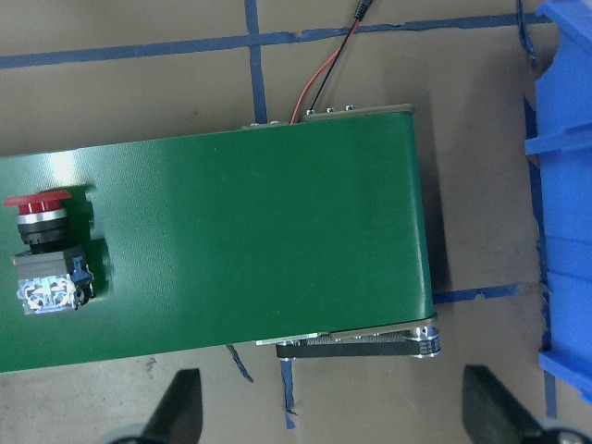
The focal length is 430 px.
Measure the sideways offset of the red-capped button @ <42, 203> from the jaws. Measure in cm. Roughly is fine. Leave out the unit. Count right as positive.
-18

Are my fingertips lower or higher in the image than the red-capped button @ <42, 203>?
lower

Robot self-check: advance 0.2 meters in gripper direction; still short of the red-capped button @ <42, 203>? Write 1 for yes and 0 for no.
0

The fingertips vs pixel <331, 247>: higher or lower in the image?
lower

